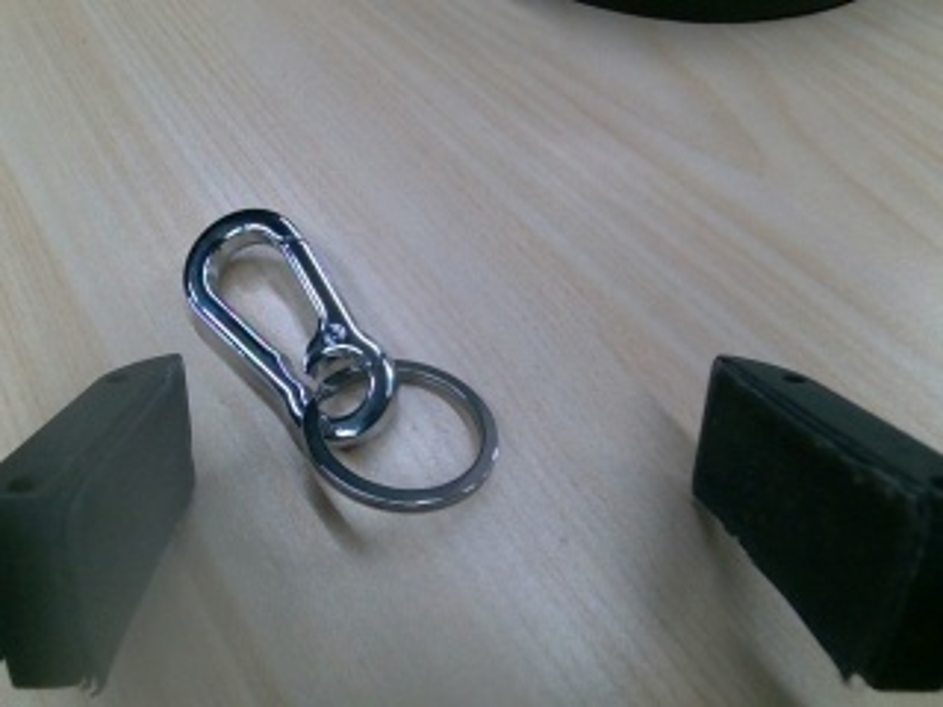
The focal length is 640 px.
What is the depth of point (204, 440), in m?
0.106
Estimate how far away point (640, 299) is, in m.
0.119
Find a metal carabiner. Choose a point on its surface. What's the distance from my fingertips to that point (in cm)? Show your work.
Where the fingertips would meet: pixel (438, 390), depth ≈ 11.2 cm
Metal carabiner: pixel (343, 349), depth ≈ 11.1 cm
Ahead = object depth - fingertip depth = 11.1 - 11.2 = -0.1 cm
Right of the fingertips ≈ -1.7 cm
Down from the fingertips ≈ -0.7 cm
Distance = √(ahead² + right² + down²) = √((-0.1)² + (-1.7)² + (-0.7)²) = 1.8 cm
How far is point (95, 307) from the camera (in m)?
0.119
